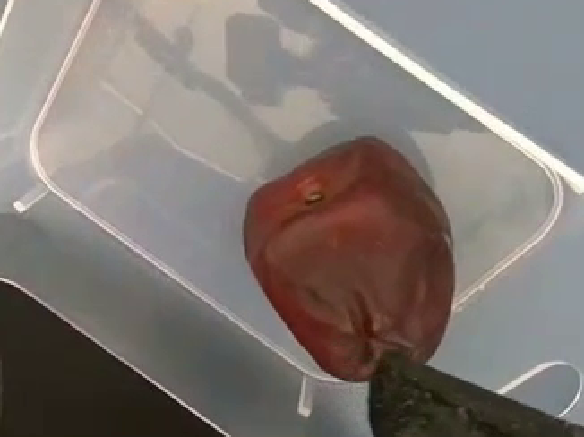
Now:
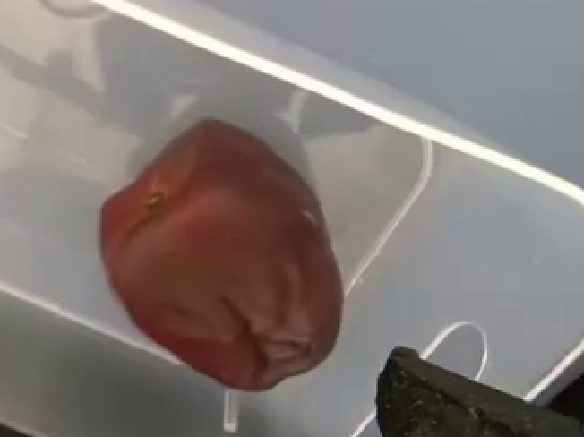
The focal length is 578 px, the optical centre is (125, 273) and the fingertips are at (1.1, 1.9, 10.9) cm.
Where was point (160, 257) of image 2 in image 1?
[311, 246]
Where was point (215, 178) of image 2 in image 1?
[374, 190]
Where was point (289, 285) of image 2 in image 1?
[415, 295]
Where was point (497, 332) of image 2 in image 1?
out of view
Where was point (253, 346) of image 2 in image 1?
[366, 340]
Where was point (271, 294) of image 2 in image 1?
[397, 299]
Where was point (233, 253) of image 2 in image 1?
[375, 257]
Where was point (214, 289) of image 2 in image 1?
[351, 284]
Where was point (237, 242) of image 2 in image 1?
[381, 249]
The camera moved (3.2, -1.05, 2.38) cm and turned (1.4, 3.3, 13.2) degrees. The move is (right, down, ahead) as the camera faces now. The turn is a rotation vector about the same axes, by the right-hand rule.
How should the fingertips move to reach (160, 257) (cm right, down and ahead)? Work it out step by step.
Match in image 1: (311, 246)
Lens distortion: small
With the camera's turn undone = (311, 246) rotated by (-1.4, -3.3, -13.2) degrees = (266, 223)
Parallax in x = 266 - 160 = 106 px
Pixels from centre = 266 - 125 = 141 px
Depth = (focal length × move right - pixels from centre × move ahead) / parallax = (578 × 3.2 - 141 × 2.38) / 106 = (1849.6 - 335.58) / 106 = 1514.02 / 106 = 14.3 cm
Right of the camera = (x - centre x) × depth / focal length = (160 - 125) × 14.3 / 578 = 0.9 cm
Down from the camera = (y - centre y) × depth / focal length = (257 - 273) × 14.3 / 578 = -0.4 cm
Offset = (right, down, depth) - fingertips = (0.9, -0.4, 14.3) - (1.1, 1.9, 10.9) = (-0.2, -2.3, 3.4) cm
Between the fingers? no
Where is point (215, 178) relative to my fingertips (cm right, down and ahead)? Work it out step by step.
Match in image 1: (374, 190)
Lens distortion: small
With the camera's turn undone = (374, 190) rotated by (-1.4, -3.3, -13.2) degrees = (312, 156)
Parallax in x = 312 - 215 = 97 px
Pixels from centre = 312 - 125 = 187 px
Depth = (focal length × move right - pixels from centre × move ahead) / parallax = (578 × 3.2 - 187 × 2.38) / 97 = (1849.6 - 445.06) / 97 = 1404.54 / 97 = 14.5 cm
Right of the camera = (x - centre x) × depth / focal length = (215 - 125) × 14.5 / 578 = 2.3 cm
Down from the camera = (y - centre y) × depth / focal length = (178 - 273) × 14.5 / 578 = -2.4 cm
Offset = (right, down, depth) - fingertips = (2.3, -2.4, 14.5) - (1.1, 1.9, 10.9) = (1.2, -4.3, 3.6) cm
Between the fingers? no
